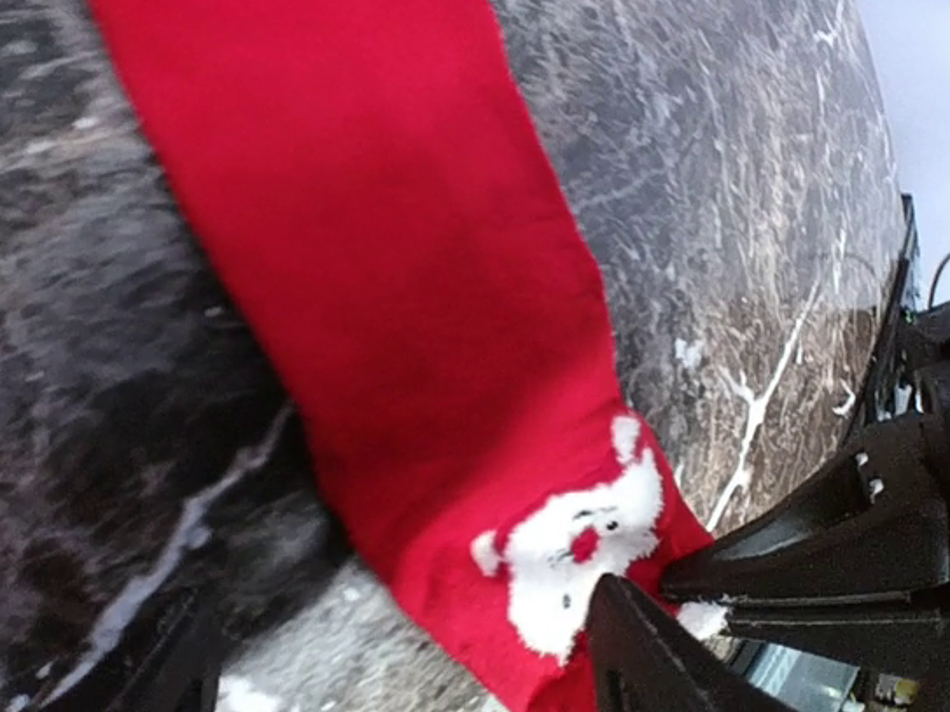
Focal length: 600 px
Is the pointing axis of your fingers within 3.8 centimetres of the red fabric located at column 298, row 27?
No.
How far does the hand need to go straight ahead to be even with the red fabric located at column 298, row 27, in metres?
0.048 metres.
